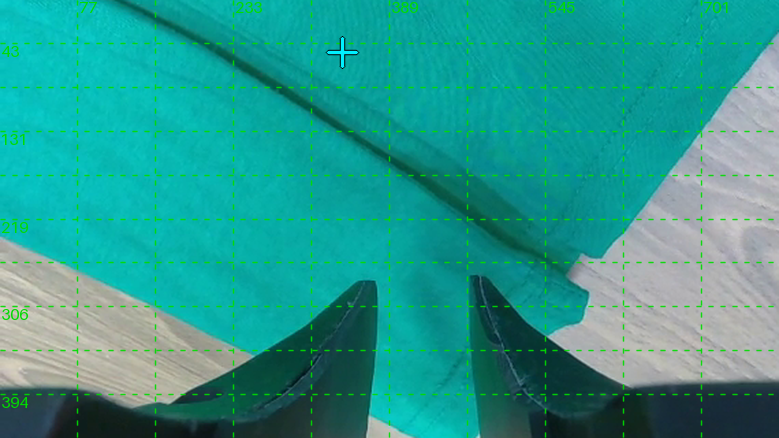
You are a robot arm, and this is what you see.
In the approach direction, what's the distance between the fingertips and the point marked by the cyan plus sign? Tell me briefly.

The point marked by the cyan plus sign is 4.8 cm ahead.

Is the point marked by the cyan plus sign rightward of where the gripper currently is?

No

